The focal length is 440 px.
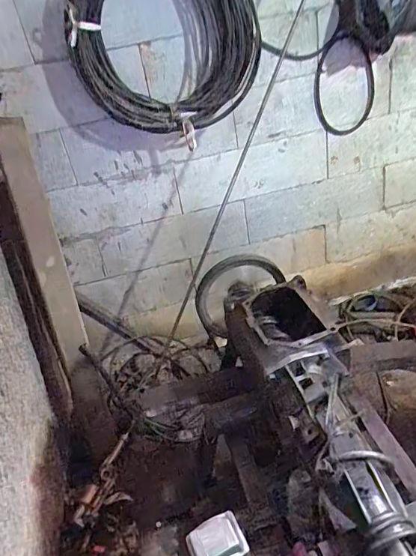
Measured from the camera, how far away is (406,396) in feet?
5.287

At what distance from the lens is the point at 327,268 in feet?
6.255

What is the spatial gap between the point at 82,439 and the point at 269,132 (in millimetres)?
1318

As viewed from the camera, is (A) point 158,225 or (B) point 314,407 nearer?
(B) point 314,407

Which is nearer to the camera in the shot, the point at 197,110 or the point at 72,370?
the point at 197,110

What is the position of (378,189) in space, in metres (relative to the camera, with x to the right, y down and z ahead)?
(0.691, -0.355, 1.772)

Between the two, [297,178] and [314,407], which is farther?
[297,178]

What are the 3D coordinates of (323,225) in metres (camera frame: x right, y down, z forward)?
(0.474, -0.216, 1.796)

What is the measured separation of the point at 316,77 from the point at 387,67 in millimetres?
265

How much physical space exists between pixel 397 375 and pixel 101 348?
3.951 feet

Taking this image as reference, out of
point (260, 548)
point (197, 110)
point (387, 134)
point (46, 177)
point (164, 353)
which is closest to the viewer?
point (260, 548)

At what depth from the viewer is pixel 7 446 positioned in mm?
1212

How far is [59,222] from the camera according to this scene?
1.587 metres

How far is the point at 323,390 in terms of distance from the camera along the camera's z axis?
0.729 meters

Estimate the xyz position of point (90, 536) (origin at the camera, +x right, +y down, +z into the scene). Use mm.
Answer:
(-366, 800, 1361)

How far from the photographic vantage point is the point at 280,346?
0.811 meters

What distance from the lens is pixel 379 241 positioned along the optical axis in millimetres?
1910

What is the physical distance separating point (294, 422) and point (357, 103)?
1.265 m

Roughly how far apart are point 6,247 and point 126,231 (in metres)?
0.421

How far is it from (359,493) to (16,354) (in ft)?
3.749

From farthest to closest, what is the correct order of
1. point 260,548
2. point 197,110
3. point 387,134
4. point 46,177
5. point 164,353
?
point 164,353 > point 387,134 > point 46,177 > point 197,110 > point 260,548

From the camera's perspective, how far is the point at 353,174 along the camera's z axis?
169.6 cm

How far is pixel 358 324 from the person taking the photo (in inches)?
74.81
